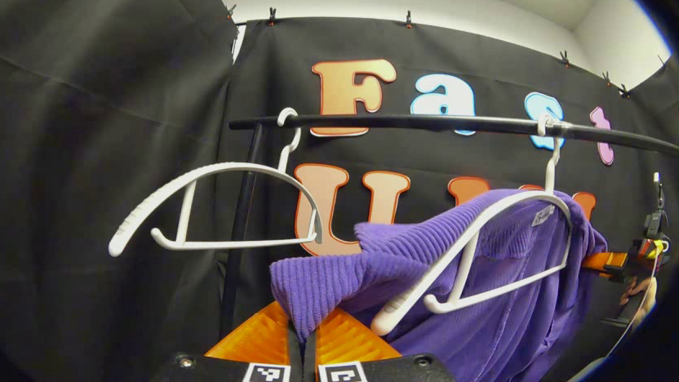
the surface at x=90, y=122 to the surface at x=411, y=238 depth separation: 14 centimeters.
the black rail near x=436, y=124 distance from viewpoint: 24 centimeters.
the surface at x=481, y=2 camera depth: 172 centimeters.
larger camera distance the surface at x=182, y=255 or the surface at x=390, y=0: The surface at x=390, y=0.
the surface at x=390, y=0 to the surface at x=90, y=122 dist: 259 centimeters.
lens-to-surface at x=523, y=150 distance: 66 centimeters.
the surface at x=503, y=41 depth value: 75 centimeters.
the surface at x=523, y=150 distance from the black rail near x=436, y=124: 64 centimeters.
